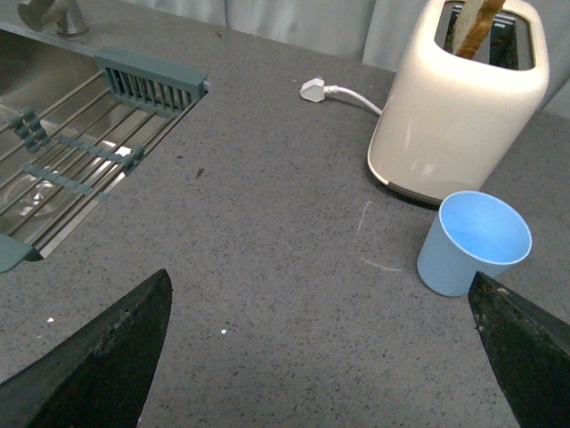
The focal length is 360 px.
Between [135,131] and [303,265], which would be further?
[135,131]

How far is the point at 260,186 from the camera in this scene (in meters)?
0.43

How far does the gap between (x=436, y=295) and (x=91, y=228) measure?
14.30 inches

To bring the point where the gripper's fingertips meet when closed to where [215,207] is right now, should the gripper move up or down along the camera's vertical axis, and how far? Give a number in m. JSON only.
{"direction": "up", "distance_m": 0.032}

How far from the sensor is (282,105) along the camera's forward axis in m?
0.54

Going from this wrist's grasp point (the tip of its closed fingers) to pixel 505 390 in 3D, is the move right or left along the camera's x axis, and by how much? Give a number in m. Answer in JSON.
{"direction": "right", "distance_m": 0.044}

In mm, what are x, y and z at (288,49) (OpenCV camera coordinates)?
(7, -312, 651)

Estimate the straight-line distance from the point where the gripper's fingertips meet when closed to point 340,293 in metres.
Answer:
0.25

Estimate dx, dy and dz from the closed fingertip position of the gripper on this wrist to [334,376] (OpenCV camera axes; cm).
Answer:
(3.2, 11.4, 19.5)

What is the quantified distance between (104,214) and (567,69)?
67.3 centimetres

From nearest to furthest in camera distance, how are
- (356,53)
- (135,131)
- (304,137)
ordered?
(304,137) < (135,131) < (356,53)

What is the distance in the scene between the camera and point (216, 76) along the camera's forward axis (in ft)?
1.90

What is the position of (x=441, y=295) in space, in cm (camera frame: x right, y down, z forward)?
(15.7, 7.6, 35.4)

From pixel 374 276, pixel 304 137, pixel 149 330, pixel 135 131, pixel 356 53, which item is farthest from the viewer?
pixel 356 53

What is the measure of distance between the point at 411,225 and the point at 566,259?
0.17 m

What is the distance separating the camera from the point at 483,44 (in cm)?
33.5

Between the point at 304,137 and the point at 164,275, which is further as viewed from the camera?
the point at 304,137

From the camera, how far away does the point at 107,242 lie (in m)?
0.36

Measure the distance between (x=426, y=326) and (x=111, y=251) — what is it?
316 millimetres

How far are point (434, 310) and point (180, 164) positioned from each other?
13.05 inches

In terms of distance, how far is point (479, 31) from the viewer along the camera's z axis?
301mm

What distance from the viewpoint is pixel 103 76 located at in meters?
0.60

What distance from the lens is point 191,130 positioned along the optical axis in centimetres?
48.6

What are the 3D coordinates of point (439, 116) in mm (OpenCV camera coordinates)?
(148, -98, 337)

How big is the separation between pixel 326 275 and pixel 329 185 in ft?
0.42

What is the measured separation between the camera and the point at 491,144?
344 mm

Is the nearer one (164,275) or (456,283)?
(164,275)
